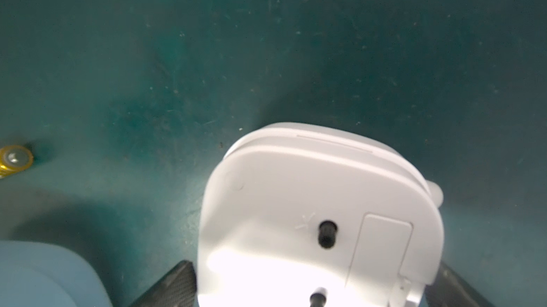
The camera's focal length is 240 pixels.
> Is the white alarm clock at (290, 190) inside 0.8in of the manipulator's finger tips?
No.
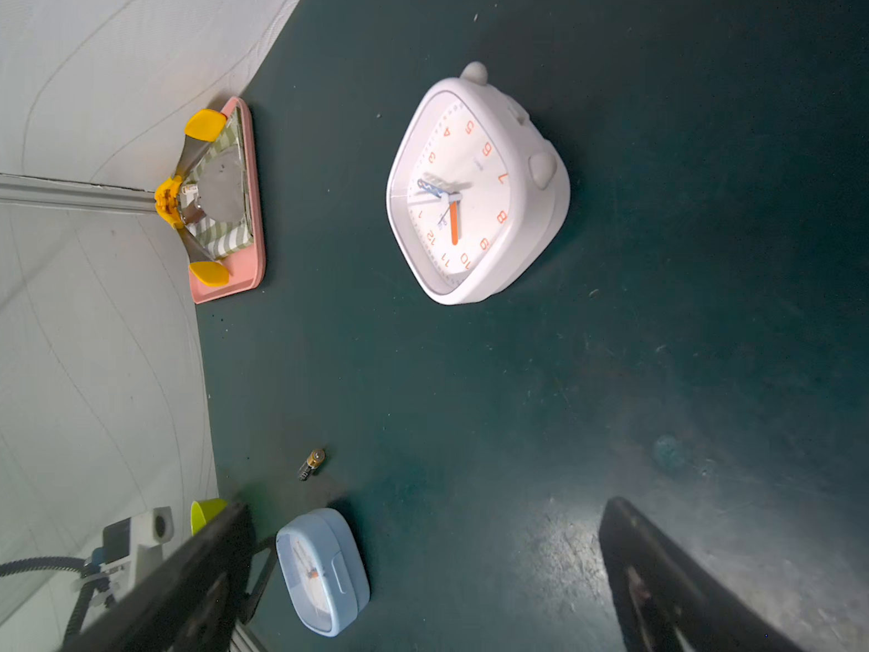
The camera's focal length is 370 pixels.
> Is the battery at (313, 463) inside 6in of the manipulator's finger tips?
No.
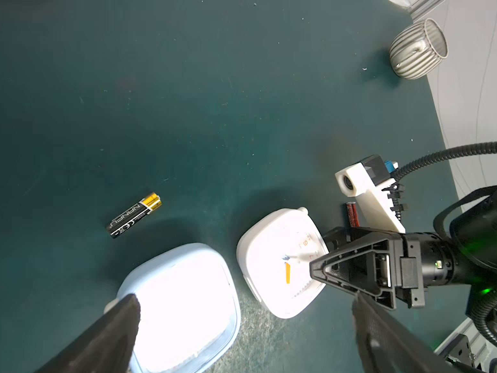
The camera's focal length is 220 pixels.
> Is the battery at (133, 216) inside 4in of the manipulator's finger tips?
No.
